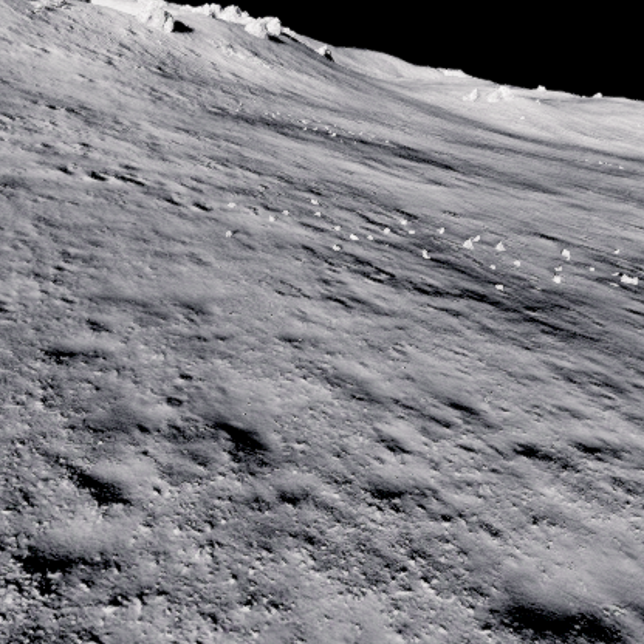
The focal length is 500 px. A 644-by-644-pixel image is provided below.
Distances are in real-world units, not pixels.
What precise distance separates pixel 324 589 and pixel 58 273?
8.89m

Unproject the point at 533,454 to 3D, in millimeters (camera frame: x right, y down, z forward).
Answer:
(3533, 2214, 8179)

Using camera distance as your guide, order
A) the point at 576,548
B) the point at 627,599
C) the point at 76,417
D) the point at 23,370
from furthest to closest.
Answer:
the point at 23,370
the point at 76,417
the point at 576,548
the point at 627,599

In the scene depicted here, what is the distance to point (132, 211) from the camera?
1507 cm

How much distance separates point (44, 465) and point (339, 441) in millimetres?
4013

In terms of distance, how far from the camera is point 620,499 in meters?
7.56

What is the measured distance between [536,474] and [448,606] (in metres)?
3.09

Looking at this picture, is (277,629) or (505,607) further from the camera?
(505,607)

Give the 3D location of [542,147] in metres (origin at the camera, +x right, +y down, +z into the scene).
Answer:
(27.00, -21.27, 60.33)

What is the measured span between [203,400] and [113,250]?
6.33m

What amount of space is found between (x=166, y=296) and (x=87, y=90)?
27628mm

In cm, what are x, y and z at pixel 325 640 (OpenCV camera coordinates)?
(4, 321, 495)

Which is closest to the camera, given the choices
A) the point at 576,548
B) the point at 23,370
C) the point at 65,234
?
the point at 576,548

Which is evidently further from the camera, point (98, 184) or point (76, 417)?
point (98, 184)

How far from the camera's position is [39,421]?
6911 millimetres

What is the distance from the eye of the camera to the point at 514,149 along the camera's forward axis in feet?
168

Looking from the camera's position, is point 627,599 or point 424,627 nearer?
point 424,627

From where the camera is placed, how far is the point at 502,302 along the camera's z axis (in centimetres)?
1393

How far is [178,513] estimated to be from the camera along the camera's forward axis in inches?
236

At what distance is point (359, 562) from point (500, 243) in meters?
15.5

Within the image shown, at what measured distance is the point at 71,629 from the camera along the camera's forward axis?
4646mm

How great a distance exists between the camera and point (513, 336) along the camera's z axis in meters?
12.0

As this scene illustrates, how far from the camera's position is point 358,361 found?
9.81m
